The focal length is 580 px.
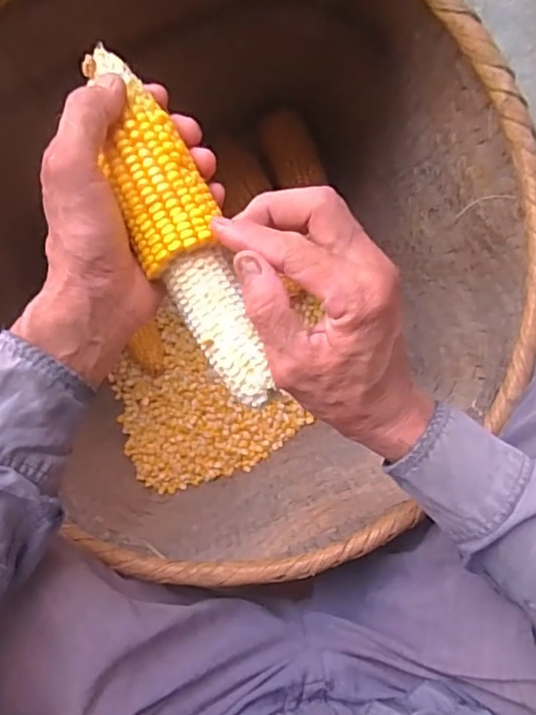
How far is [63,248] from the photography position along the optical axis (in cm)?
29.7

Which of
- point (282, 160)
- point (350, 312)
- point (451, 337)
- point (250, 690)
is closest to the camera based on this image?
point (350, 312)

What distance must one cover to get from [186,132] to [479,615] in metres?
0.365

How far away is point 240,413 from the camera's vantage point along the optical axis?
746mm

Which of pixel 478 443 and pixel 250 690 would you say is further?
pixel 250 690

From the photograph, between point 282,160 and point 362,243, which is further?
point 282,160

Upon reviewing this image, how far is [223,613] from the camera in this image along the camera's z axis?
42.2cm

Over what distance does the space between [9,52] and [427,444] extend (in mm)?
459

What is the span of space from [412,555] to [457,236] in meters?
0.309

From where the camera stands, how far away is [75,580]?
353 mm

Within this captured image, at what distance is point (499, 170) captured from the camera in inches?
18.69

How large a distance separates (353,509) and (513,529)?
0.183m

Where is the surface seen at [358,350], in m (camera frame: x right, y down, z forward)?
(0.046, -0.002, 0.299)

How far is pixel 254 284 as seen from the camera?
30.5 centimetres

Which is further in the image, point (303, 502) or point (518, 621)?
point (303, 502)

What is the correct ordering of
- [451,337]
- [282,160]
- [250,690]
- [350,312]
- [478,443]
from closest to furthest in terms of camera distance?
[350,312]
[478,443]
[250,690]
[451,337]
[282,160]

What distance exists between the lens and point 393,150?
65.6 cm

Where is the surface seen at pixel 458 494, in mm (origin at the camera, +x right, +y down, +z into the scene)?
(107, 78, 324)

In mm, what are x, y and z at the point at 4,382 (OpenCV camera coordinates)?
(-134, 13, 287)

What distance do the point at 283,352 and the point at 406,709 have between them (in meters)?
0.268

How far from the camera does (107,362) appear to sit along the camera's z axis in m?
0.322

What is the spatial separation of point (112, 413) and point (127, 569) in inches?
14.73

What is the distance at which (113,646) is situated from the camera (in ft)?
1.139
